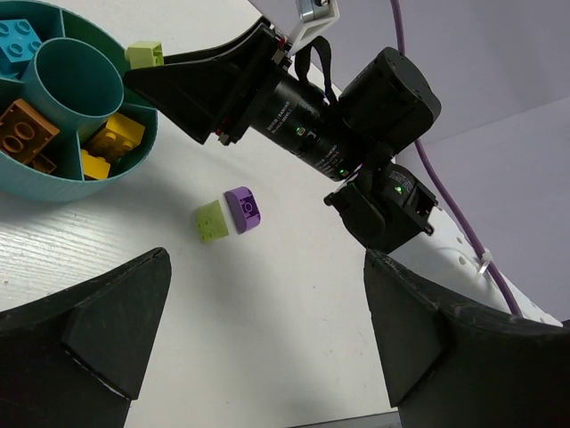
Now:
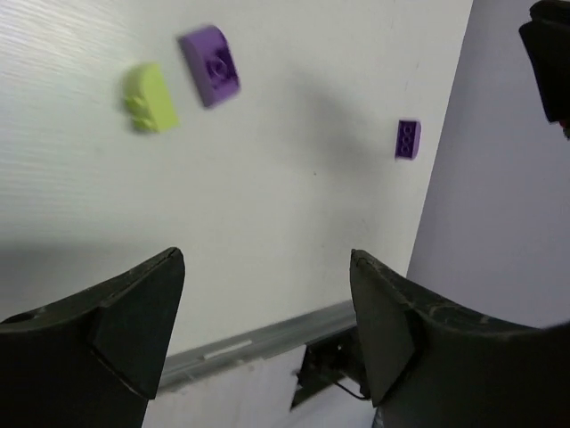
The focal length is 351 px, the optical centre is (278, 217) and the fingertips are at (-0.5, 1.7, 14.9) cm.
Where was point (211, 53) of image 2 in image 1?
[244, 200]
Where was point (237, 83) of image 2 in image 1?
[259, 217]
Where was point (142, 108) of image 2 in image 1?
[209, 226]
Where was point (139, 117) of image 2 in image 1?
[206, 232]
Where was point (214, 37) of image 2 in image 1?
[246, 192]
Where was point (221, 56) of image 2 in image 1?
[250, 202]
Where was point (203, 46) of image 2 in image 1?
[240, 197]
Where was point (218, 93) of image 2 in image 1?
[249, 222]
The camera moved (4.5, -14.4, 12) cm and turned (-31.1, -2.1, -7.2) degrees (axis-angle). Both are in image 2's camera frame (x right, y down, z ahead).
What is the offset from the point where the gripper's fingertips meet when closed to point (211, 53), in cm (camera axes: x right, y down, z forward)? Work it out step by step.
Same point in image 1: (244, 200)
Lens distortion: small
Corrected for the turn = (244, 200) rotated by (31.1, 2.1, 7.2) degrees = (268, -22)
Disparity in y = -22 - 53 = -75 px
Pixels from centre = -22 - 217 = -239 px
Depth = (focal length × move down - pixels from centre × move ahead) / disparity = (351 × (-14.4) - (-239) × 12) / (-75) = (-5054.4 - (-2868)) / (-75) = -2186.4 / (-75) = 29.2 cm
Right of the camera = (x - centre x) × depth / focal length = (211 - 278) × 29.2 / 351 = -5.6 cm
Down from the camera = (y - centre y) × depth / focal length = (53 - 217) × 29.2 / 351 = -13.6 cm
Offset = (right, down, depth) - fingertips = (-5.6, -13.6, 29.2) - (-0.5, 1.7, 14.9) = (-5.1, -15.3, 14.3) cm
Between the fingers? no
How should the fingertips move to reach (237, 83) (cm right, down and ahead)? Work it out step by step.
Same point in image 1: (259, 217)
Lens distortion: small
Corrected for the turn = (259, 217) rotated by (31.1, 2.1, 7.2) degrees = (284, 4)
Disparity in y = 4 - 83 = -79 px
Pixels from centre = 4 - 217 = -213 px
Depth = (focal length × move down - pixels from centre × move ahead) / disparity = (351 × (-14.4) - (-213) × 12) / (-79) = (-5054.4 - (-2556)) / (-79) = -2498.4 / (-79) = 31.6 cm
Right of the camera = (x - centre x) × depth / focal length = (237 - 278) × 31.6 / 351 = -3.7 cm
Down from the camera = (y - centre y) × depth / focal length = (83 - 217) × 31.6 / 351 = -12.1 cm
Offset = (right, down, depth) - fingertips = (-3.7, -12.1, 31.6) - (-0.5, 1.7, 14.9) = (-3.2, -13.8, 16.7) cm
Between the fingers? no
